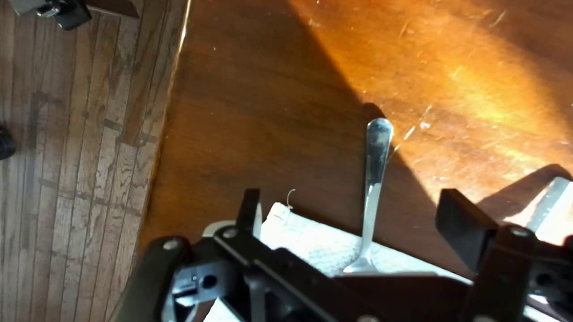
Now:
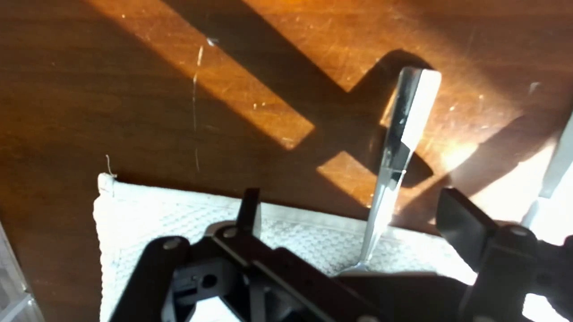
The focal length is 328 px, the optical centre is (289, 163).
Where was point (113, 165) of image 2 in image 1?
[291, 198]
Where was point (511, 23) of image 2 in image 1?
out of view
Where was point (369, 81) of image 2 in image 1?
[527, 180]
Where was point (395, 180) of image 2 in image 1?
hidden
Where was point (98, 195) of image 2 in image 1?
[261, 219]
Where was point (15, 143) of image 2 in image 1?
[212, 161]
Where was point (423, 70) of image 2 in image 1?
[570, 182]
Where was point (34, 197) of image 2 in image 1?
[199, 208]
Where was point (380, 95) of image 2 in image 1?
[531, 192]
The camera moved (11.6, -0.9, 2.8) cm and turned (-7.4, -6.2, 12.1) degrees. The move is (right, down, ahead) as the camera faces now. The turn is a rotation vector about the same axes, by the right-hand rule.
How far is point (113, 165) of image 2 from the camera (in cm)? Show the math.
Match in image 1: (291, 198)
Lens distortion: small
Without the rotation = (291, 198) rotated by (7.4, 6.2, -12.1) degrees = (329, 151)
Disparity in x = 329 - 113 = 216 px
Pixels from centre = 329 - 289 = 40 px
Depth = (focal length * move right - pixels from centre * move ahead) / disparity = (328 * 11.6 - 40 * 2.8) / 216 = (3804.8 - 112) / 216 = 3692.8 / 216 = 17.1 cm
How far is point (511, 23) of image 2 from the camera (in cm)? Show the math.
Match in image 1: out of view, so can't triangulate
Depth by eye ≈ 12.5 cm
